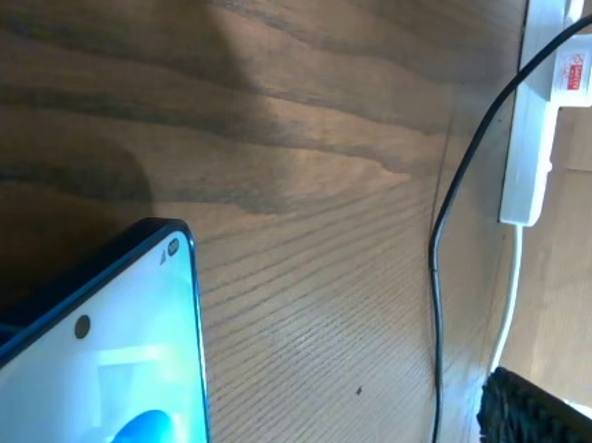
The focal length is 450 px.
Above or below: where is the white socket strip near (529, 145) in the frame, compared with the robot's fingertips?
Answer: The white socket strip near (529, 145) appears above the robot's fingertips in the frame.
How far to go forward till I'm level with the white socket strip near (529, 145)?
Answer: Around 0.284 m forward.
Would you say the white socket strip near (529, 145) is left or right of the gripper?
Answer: Right, no doubt.
